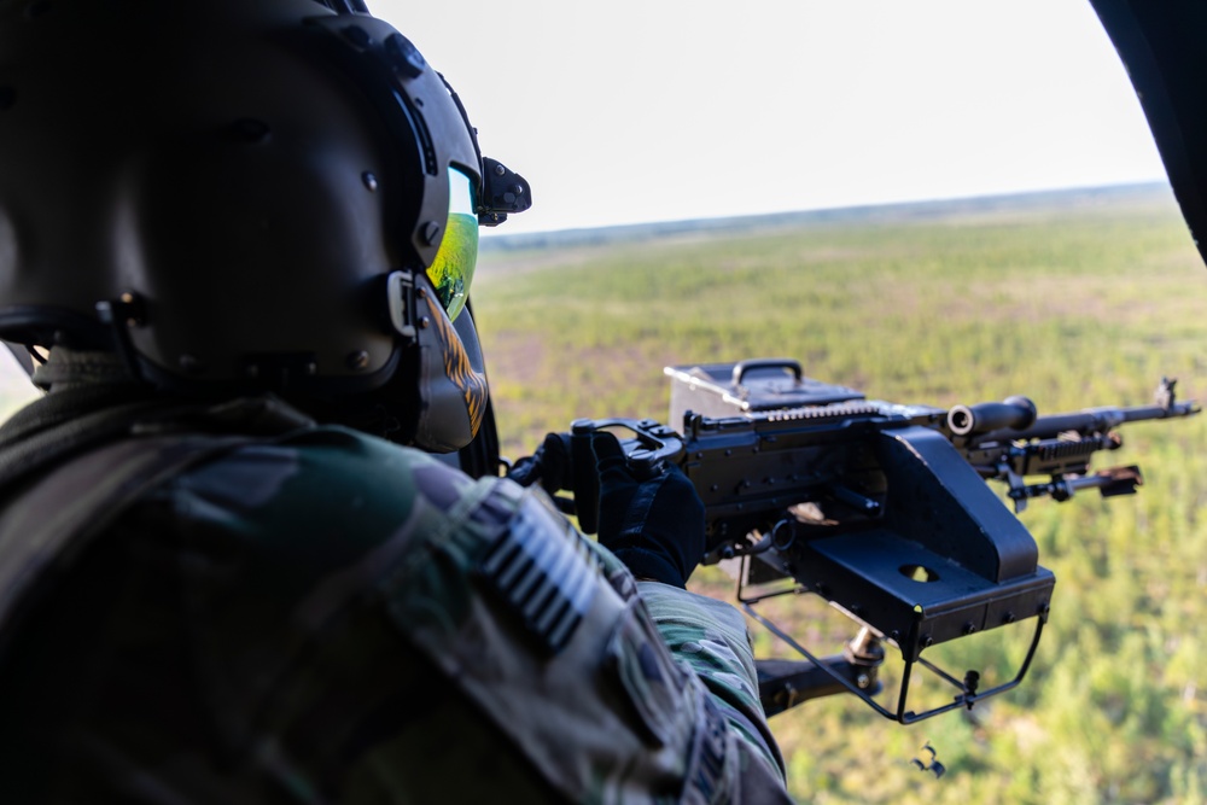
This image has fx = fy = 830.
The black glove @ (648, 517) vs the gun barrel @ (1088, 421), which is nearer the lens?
black glove
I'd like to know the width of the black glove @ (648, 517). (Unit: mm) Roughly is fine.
104
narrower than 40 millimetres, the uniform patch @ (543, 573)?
nope
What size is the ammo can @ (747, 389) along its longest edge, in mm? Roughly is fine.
286
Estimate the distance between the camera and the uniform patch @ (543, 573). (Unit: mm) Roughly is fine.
465
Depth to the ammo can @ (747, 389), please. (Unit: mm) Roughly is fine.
1253
